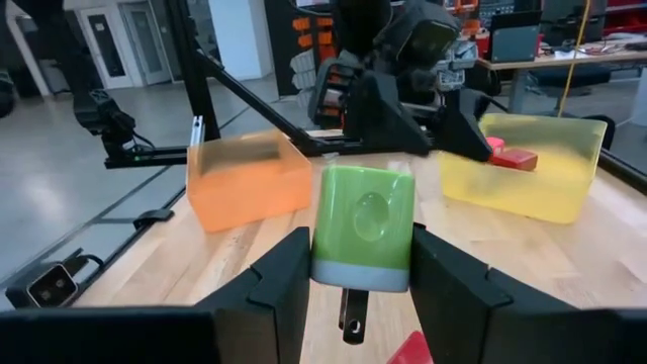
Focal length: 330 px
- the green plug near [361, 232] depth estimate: 93 mm.
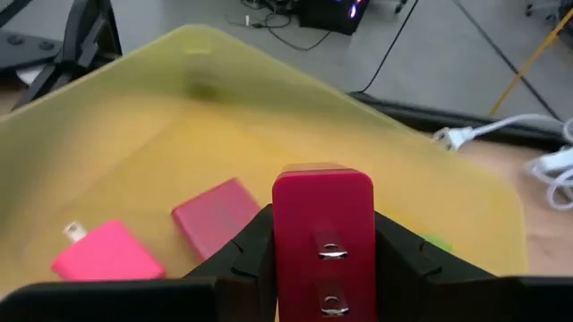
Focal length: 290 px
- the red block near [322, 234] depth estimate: 77 mm.
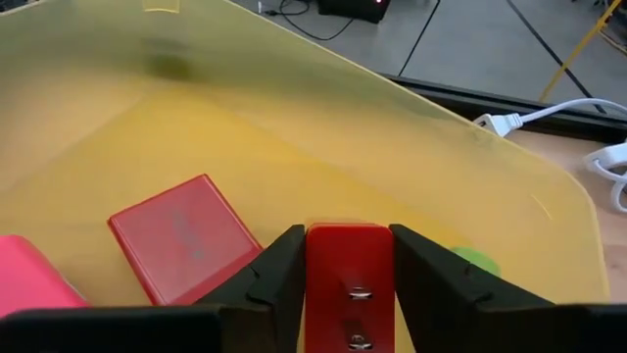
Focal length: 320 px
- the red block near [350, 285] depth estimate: 92 mm.
